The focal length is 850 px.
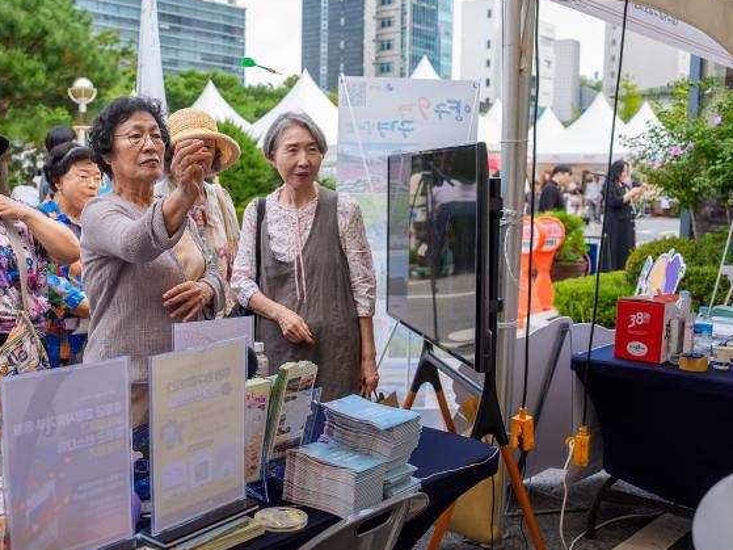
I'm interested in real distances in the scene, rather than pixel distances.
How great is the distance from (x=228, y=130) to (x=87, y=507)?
38.3ft

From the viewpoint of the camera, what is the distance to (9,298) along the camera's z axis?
101 inches

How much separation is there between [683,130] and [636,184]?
18.9 ft

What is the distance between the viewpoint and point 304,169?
3.05 m

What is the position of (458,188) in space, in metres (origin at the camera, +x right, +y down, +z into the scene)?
(0.30, -0.28, 2.79)

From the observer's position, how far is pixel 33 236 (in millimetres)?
2738

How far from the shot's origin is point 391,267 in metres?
3.86

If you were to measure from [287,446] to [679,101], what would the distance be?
340 inches

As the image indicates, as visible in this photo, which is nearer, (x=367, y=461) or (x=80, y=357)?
(x=367, y=461)

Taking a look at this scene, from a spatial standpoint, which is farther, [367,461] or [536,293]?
[536,293]

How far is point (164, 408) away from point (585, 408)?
2.46m

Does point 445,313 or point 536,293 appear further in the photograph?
point 536,293

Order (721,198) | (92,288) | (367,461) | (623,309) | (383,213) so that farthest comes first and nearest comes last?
(721,198) > (383,213) > (623,309) > (92,288) > (367,461)

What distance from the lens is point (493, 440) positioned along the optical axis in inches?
120

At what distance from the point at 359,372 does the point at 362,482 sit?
1.37 m

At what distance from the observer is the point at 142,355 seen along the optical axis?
228 cm

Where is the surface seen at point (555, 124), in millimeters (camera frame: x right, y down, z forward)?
(4179, -3347, 19354)

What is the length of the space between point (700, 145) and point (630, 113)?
3134cm

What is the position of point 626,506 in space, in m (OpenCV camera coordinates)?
(1.12, 1.01, 3.75)

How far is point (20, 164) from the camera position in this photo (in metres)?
17.8

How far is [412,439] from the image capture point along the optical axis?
6.49 feet

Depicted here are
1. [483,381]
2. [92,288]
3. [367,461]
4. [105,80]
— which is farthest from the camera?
[105,80]

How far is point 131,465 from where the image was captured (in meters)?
1.45
